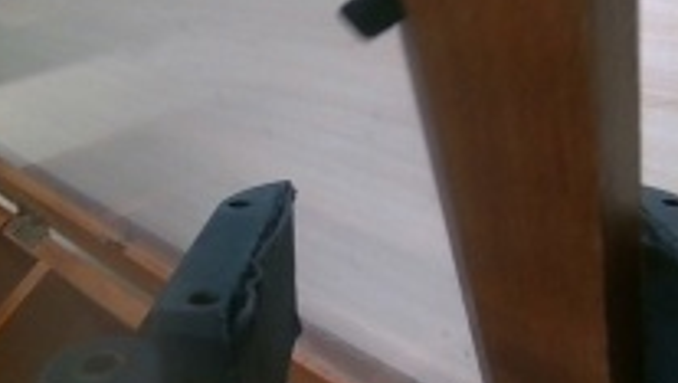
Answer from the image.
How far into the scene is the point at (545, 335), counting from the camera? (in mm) 75 millimetres
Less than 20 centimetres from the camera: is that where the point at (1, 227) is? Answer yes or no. no
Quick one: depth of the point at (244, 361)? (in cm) 7.3 centimetres
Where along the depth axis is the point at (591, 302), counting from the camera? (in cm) 6.8 centimetres
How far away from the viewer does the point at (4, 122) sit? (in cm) 22.8 centimetres
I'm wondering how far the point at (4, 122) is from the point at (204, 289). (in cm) 18.2 centimetres
